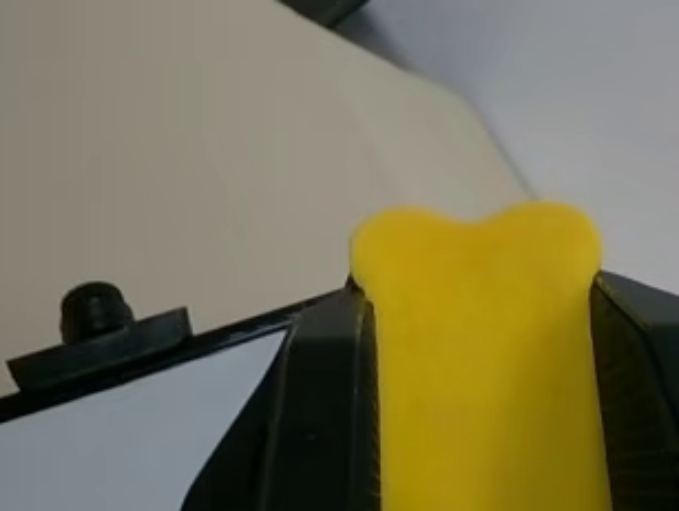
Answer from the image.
Which sits in front relative to the camera, the surface at (x=312, y=476) or the surface at (x=485, y=388)?
Answer: surface at (x=312, y=476)
Which is closer: the surface at (x=100, y=408), the surface at (x=638, y=470)?
Answer: surface at (x=638, y=470)
Determine whether the surface at (x=162, y=390) is positioned at a distance of less than 9 cm from the camera. (Y/N)
Answer: N
What's the distance to the surface at (x=569, y=496) from the camera position in centimeters? Just the number.
Answer: 8.3
Not the pixel distance, the real one: how far is the surface at (x=312, y=476) from the surface at (x=569, y=496) in centimeters? Just the number.
Answer: 3.0
Range to the surface at (x=596, y=436) in centimeters? Just the number.
Answer: 8.6
The surface at (x=638, y=470) from the surface at (x=100, y=408), distance in centimeters? Just the number.
Answer: 10.7
